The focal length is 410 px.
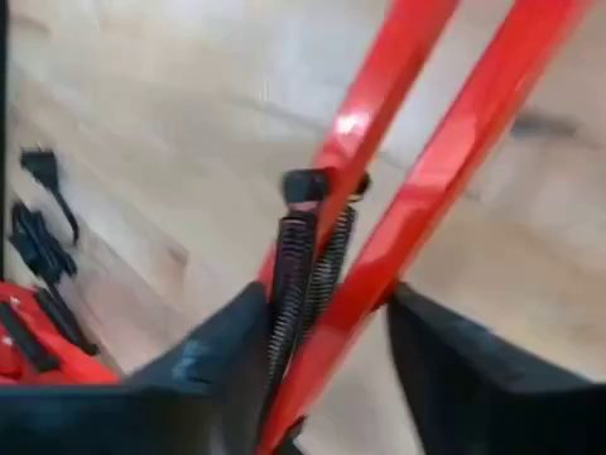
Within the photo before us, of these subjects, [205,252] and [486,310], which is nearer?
[486,310]

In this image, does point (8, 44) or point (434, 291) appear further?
point (8, 44)

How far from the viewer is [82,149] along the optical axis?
31.6cm

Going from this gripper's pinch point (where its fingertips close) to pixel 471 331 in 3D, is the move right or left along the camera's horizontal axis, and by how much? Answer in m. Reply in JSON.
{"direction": "right", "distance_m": 0.024}

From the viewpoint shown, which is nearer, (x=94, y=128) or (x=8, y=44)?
(x=94, y=128)

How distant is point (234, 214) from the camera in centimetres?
20.9

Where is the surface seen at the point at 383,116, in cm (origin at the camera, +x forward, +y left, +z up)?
(8.5, -1.7, 2.3)

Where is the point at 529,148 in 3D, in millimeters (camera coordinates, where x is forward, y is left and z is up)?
(123, -67, 24)

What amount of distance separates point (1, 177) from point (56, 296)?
176 millimetres

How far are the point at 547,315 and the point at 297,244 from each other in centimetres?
8.5

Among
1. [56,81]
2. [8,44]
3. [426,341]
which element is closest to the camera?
[426,341]

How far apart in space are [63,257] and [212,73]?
0.244m

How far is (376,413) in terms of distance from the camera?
16.6 centimetres

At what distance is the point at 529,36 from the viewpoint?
74 mm

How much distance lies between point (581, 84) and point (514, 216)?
0.040 metres

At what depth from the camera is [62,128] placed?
33.7 centimetres

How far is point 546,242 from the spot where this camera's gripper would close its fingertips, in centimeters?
6.8

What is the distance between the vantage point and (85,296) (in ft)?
1.115

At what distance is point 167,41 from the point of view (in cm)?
23.2

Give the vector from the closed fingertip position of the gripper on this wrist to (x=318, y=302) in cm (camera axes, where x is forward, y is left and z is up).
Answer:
(-1.2, 0.3, 0.1)

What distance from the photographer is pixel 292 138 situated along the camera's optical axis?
180 mm

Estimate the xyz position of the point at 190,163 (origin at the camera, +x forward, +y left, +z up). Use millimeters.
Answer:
(229, 64, 36)

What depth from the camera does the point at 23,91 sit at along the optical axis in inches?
15.33

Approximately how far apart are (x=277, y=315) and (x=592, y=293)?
0.299 feet

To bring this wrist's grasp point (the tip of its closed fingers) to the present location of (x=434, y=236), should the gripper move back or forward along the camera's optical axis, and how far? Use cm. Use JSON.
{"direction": "forward", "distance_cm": 3.5}

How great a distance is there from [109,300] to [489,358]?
30.8 cm

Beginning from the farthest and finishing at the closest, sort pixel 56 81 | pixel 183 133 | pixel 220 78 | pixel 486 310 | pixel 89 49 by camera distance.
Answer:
pixel 56 81 → pixel 89 49 → pixel 183 133 → pixel 220 78 → pixel 486 310
